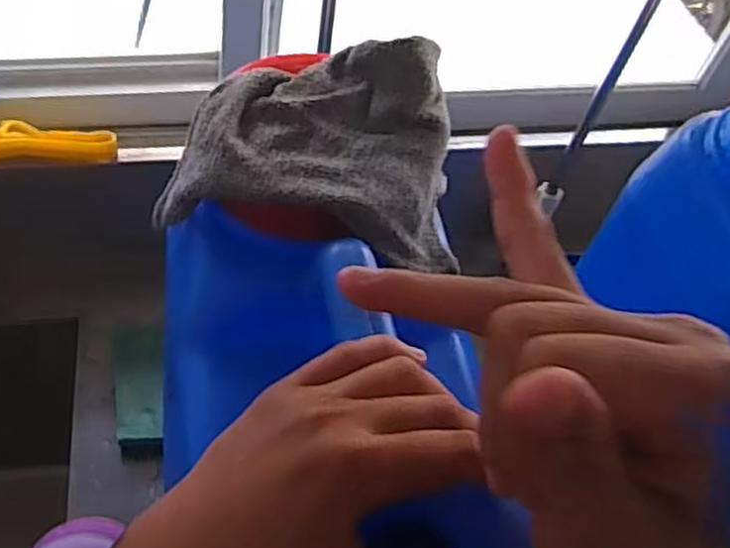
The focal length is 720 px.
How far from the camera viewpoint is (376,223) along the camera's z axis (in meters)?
0.371

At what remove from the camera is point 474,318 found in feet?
0.662

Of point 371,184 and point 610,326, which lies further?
point 371,184

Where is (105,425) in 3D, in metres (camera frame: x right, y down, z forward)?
(-0.265, 0.154, 0.699)

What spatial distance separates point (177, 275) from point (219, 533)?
0.194m

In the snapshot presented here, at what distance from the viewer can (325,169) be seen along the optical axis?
14.45 inches

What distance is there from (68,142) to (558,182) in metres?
0.520

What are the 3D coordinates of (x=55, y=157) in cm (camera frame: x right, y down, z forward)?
(-32.4, -12.3, 72.6)

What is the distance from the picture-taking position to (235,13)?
0.701 m

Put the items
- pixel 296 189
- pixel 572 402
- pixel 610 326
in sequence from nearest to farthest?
pixel 572 402 < pixel 610 326 < pixel 296 189

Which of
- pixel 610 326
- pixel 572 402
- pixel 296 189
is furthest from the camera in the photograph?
pixel 296 189

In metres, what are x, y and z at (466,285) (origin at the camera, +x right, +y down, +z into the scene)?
(0.026, 0.004, 0.204)

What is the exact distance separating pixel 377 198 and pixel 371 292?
0.567 ft

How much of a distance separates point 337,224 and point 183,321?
106 millimetres

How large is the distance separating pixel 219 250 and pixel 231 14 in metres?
0.394

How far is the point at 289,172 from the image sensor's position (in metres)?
0.366

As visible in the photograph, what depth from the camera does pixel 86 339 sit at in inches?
29.83

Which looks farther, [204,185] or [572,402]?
[204,185]

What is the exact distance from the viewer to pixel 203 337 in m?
0.383

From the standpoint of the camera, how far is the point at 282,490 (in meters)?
0.249

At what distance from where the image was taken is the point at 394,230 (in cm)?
37.8

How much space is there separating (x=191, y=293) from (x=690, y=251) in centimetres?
30.7

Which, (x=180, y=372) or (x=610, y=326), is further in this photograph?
(x=180, y=372)
